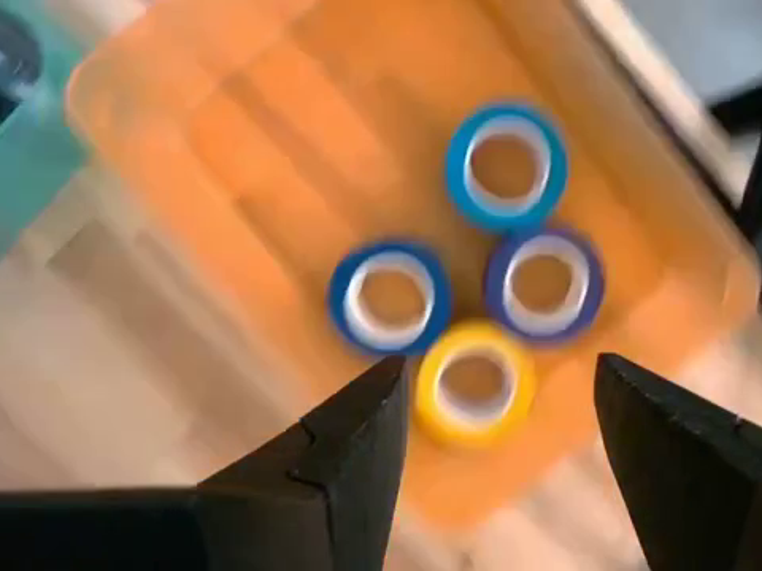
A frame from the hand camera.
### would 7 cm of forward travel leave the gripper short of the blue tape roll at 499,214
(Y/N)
Y.

